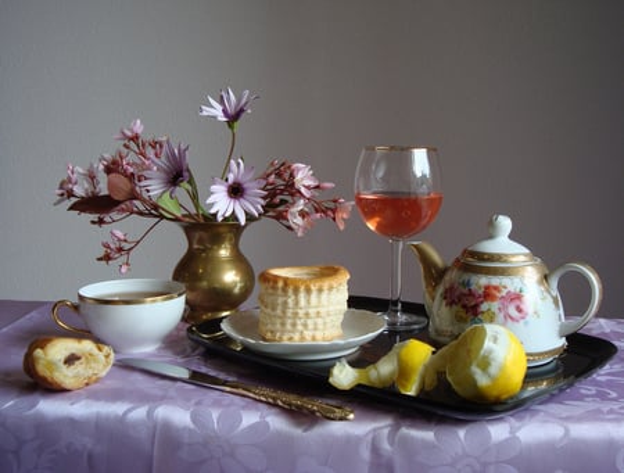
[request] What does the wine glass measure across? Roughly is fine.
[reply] ~9 centimetres
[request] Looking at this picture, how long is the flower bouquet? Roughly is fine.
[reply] ~27 centimetres
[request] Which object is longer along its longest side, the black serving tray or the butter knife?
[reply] the black serving tray
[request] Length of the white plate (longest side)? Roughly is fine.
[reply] ~14 centimetres
